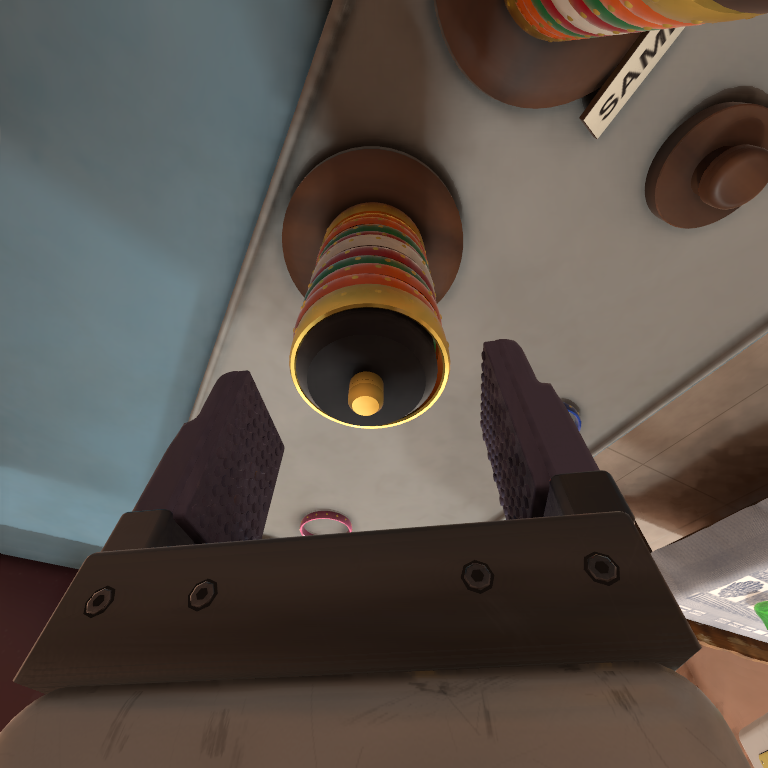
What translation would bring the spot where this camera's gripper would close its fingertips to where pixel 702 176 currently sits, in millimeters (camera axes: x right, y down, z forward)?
(166, -111, 66)

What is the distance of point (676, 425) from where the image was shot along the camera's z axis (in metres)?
1.47

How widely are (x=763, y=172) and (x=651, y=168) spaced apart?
0.155 ft

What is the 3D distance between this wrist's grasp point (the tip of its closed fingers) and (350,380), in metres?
0.01

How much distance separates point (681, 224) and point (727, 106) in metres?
0.06

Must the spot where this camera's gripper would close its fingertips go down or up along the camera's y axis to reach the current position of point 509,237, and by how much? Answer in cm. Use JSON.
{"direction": "up", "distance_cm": 9.6}

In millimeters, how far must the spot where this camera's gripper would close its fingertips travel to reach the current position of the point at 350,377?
12

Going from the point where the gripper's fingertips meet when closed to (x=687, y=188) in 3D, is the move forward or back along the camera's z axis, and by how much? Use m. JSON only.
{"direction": "forward", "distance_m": 0.079}

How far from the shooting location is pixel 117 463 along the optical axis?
386mm

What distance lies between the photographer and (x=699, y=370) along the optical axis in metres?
0.30

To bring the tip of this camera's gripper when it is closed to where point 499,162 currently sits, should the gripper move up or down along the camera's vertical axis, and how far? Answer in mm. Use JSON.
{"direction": "up", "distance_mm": 127}

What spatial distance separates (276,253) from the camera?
245 millimetres

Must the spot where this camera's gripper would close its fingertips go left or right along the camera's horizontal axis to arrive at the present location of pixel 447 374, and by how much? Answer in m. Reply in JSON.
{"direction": "right", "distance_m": 0.027}

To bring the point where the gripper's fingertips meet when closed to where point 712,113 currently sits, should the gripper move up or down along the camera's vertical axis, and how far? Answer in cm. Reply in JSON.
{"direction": "up", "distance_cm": 13.9}

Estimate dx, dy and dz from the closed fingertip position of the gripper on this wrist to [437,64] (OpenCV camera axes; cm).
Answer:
(3.0, -15.9, 5.5)

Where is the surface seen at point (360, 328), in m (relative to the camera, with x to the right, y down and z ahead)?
(-0.008, -0.018, 0.124)

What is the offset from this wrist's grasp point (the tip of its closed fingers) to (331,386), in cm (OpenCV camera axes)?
(-1.5, -0.5, 0.6)

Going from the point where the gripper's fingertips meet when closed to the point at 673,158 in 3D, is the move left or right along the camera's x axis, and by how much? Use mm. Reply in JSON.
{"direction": "right", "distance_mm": 155}

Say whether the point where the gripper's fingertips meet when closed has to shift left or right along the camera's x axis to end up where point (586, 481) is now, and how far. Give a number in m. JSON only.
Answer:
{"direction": "right", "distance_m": 0.042}

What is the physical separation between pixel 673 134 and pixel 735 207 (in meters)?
0.05
